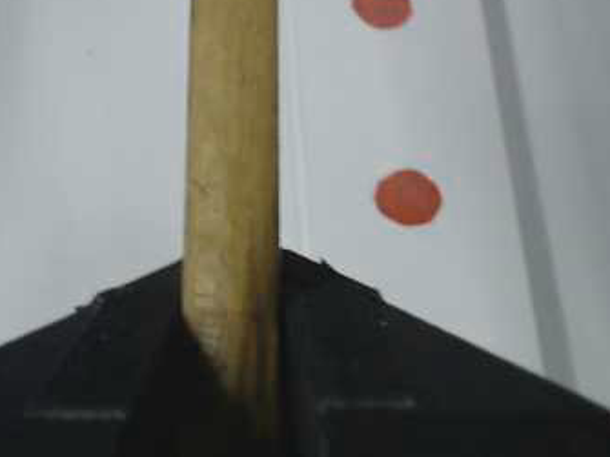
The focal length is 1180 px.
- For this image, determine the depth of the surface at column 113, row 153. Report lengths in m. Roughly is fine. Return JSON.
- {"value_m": 0.33}
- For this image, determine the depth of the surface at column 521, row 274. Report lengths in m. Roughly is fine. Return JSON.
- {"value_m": 0.30}
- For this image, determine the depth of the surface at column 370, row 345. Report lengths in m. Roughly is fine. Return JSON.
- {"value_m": 0.10}
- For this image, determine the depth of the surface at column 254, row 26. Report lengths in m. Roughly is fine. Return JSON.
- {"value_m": 0.13}
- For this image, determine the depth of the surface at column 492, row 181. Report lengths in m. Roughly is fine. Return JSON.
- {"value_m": 0.31}
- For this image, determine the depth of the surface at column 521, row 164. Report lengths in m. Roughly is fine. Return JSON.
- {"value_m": 0.34}
